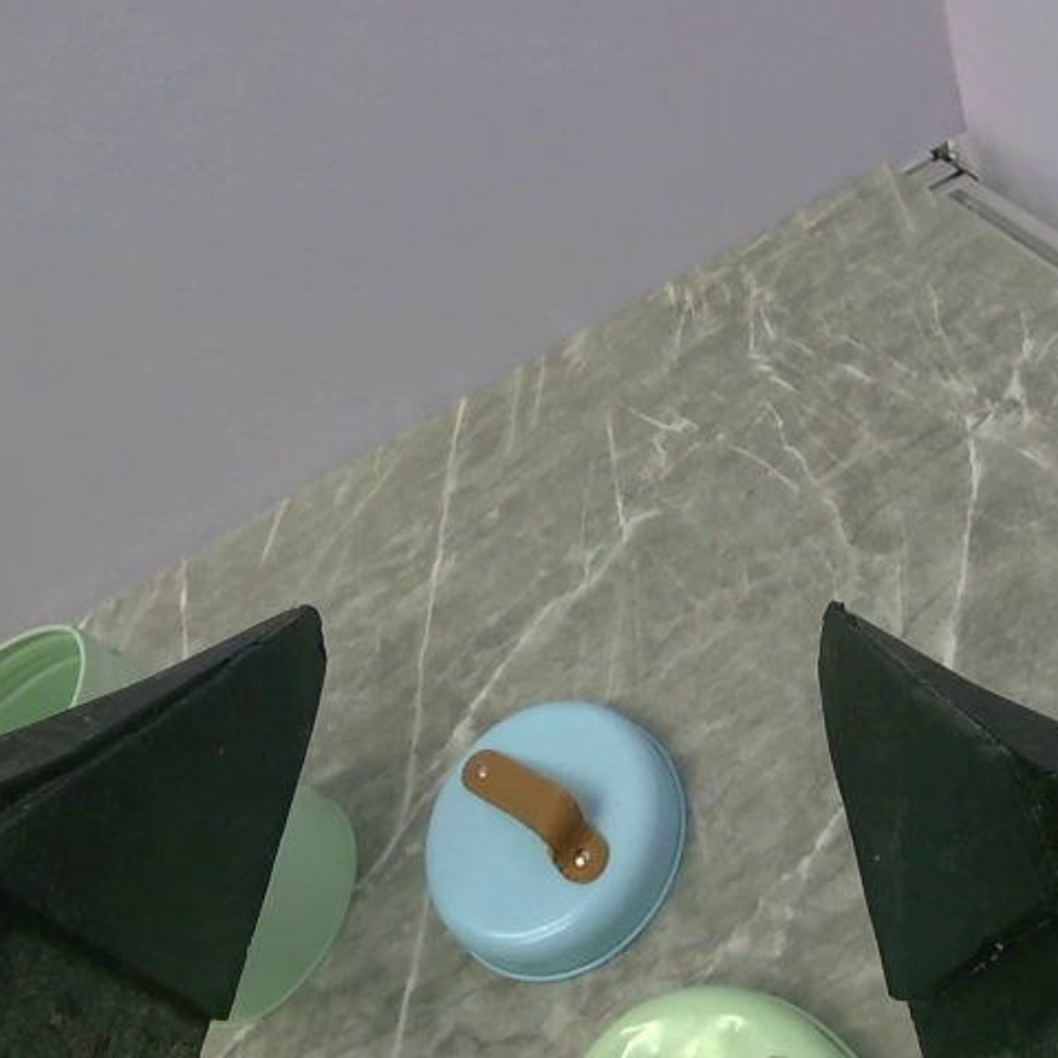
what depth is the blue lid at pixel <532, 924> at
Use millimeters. approximately 313 mm
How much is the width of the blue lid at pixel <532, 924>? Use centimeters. approximately 10 cm
